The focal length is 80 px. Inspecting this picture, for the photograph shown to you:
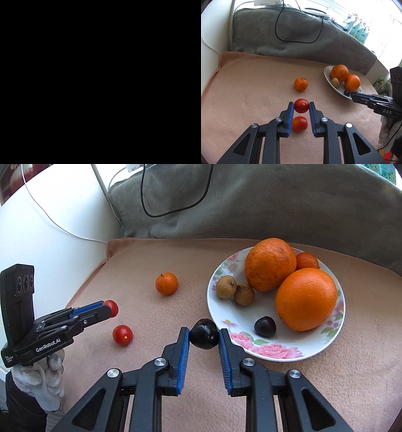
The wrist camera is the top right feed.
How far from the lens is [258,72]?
223 mm

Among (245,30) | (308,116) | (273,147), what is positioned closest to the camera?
(273,147)

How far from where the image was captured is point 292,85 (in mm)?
227

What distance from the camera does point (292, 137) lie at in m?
0.13

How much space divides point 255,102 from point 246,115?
1.53 inches

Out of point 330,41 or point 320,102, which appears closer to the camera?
point 320,102

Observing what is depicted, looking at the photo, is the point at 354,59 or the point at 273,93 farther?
the point at 354,59

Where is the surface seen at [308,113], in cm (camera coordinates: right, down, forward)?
(1.6, 7.3, 17.7)

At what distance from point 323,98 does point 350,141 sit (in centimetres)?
18.2

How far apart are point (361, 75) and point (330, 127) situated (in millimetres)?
541

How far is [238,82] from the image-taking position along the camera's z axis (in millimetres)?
175

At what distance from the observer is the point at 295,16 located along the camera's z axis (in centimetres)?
19.1

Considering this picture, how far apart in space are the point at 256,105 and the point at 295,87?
0.11 m

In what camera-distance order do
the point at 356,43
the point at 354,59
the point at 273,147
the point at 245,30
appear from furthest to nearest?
the point at 354,59 → the point at 356,43 → the point at 245,30 → the point at 273,147

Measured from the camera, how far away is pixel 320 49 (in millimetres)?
282

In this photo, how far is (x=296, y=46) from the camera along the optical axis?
271 mm

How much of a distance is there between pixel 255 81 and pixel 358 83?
0.34 m

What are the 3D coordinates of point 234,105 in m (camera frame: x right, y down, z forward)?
(-0.150, 0.052, 0.130)

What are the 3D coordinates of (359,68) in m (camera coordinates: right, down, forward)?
(0.384, -0.090, 0.425)

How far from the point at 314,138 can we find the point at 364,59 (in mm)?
497

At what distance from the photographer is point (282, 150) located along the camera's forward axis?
10.4 centimetres

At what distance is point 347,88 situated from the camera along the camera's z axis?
0.26 meters

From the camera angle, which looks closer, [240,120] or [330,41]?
[240,120]
